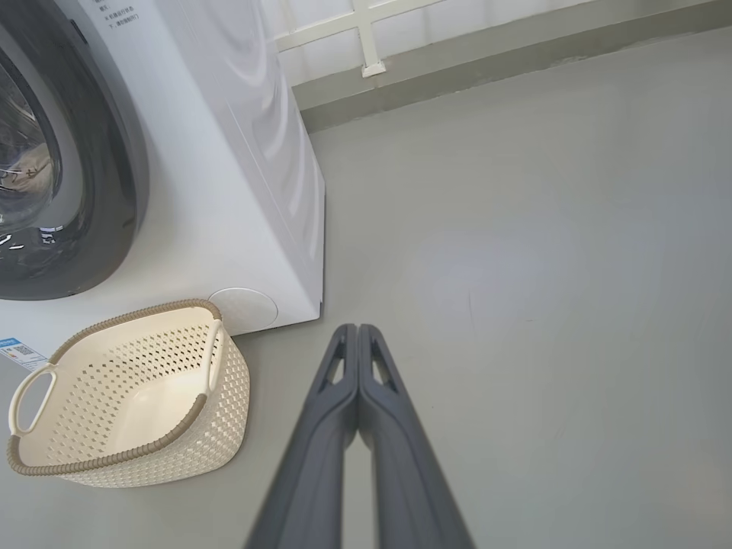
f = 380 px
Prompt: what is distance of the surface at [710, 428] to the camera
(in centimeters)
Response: Its depth is about 39.6 centimeters.

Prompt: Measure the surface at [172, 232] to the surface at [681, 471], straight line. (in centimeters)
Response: Close to 61.6 centimeters.

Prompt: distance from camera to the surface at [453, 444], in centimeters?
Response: 44.4 centimeters or so.

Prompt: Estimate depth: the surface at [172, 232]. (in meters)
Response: 0.459 meters.

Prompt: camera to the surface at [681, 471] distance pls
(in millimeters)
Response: It's about 378 millimeters away.

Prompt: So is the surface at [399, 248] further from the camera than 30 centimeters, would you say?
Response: Yes.

